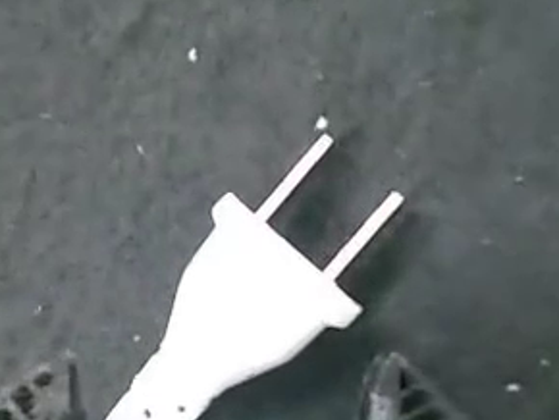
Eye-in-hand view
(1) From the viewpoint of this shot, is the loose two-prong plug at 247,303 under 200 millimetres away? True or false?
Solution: true
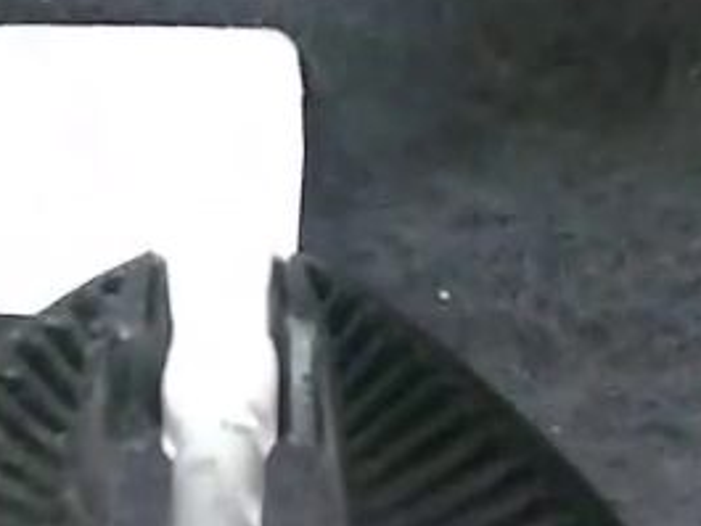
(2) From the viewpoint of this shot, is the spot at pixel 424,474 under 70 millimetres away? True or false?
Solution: false
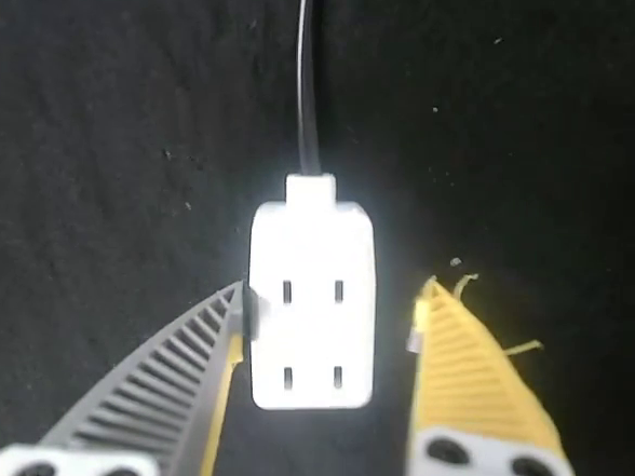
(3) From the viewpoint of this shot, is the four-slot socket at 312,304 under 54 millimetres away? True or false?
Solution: false
